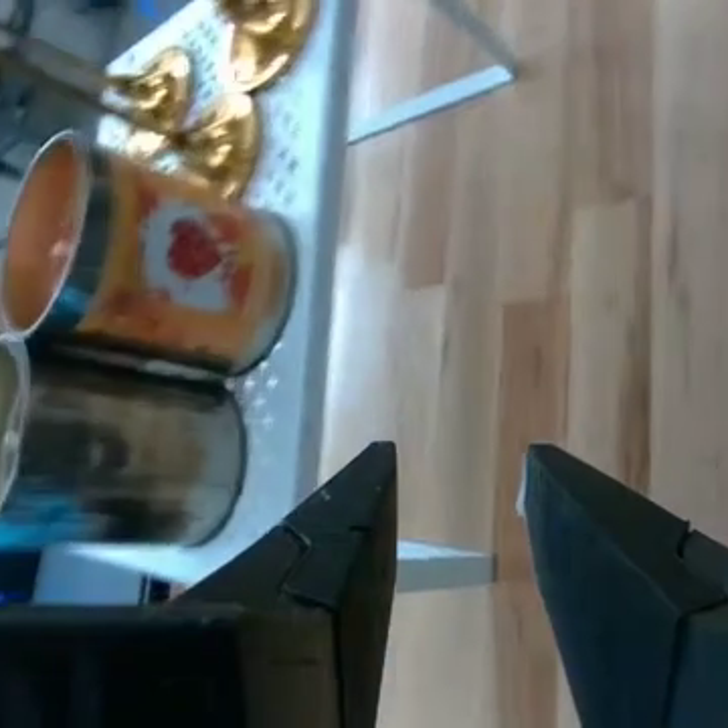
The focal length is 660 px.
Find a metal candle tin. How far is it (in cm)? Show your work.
Location: (98, 453)
Opposite edges: (95, 365), (95, 540)
Size in pixels = 540 - 365 = 175 px
True size ≈ 6.7 cm
Depth = focal length * true size / size in pixels = 660 * 6.7 / 175 = 25.3 cm
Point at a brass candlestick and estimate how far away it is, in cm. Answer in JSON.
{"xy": [267, 57], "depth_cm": 30.6}
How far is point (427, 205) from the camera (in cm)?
44.2
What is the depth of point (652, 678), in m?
0.06
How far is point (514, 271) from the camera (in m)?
0.39
